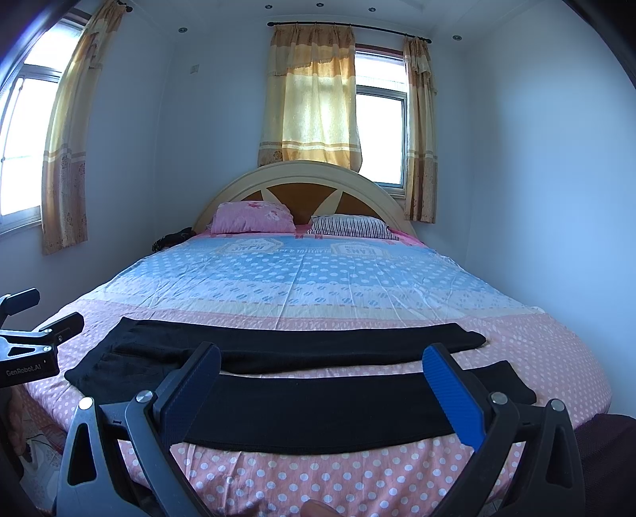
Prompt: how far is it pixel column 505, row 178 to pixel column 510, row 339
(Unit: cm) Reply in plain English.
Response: ~165.3 cm

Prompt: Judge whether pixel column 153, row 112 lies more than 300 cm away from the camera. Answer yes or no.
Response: No.

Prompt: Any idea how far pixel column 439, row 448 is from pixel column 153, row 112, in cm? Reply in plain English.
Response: ~277.4 cm

